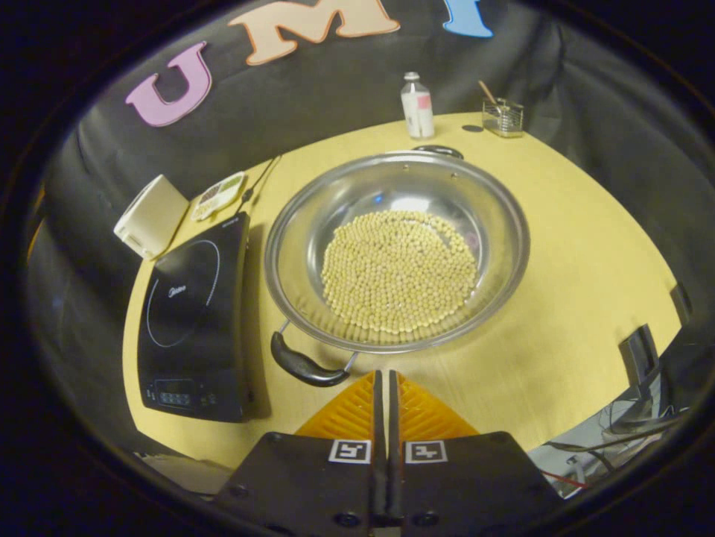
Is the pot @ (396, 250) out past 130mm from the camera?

yes

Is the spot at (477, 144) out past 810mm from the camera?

no

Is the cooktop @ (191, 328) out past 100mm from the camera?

yes

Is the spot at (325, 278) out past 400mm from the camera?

no

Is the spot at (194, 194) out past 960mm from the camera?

no

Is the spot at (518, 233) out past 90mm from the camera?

yes

